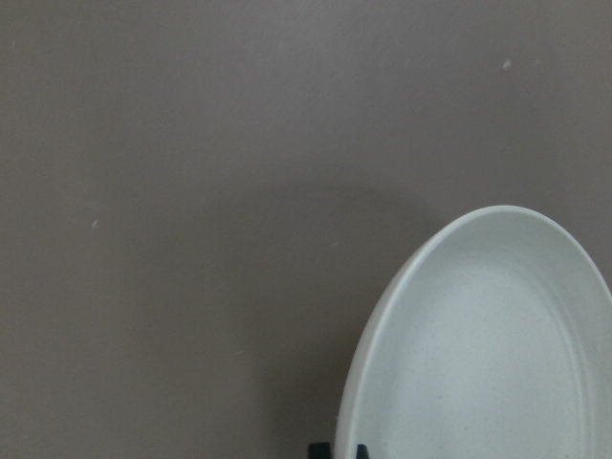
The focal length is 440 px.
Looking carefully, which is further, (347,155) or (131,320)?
(347,155)

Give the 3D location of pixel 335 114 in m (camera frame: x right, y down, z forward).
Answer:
(0.015, -0.063, 0.237)

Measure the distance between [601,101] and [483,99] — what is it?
0.12 m

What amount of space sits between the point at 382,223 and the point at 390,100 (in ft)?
0.23

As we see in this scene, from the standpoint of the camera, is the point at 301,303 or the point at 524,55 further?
the point at 524,55

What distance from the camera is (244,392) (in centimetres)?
20.8

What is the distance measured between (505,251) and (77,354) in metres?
0.20

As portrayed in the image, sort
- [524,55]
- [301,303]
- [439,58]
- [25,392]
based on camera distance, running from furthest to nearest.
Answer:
[524,55] → [439,58] → [301,303] → [25,392]

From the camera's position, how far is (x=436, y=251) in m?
0.20

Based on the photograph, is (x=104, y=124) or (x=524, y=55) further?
(x=524, y=55)

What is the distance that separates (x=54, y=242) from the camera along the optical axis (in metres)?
0.18

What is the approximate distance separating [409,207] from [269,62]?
0.11m

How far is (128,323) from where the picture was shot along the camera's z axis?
7.49 inches

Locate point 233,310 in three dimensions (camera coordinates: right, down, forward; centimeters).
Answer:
(-3.4, 3.7, 20.8)

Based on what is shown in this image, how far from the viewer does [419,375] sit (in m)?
0.20

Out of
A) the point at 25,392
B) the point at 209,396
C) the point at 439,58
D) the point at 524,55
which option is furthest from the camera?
the point at 524,55

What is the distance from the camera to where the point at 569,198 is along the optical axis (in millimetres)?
305

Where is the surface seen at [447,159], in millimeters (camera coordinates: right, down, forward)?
(84, -43, 265)

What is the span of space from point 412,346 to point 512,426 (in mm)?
78

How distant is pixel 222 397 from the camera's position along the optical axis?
20.4 cm

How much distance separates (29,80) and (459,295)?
0.21 m

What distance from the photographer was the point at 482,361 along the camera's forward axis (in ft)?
0.71

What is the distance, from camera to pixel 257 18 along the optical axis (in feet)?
0.73
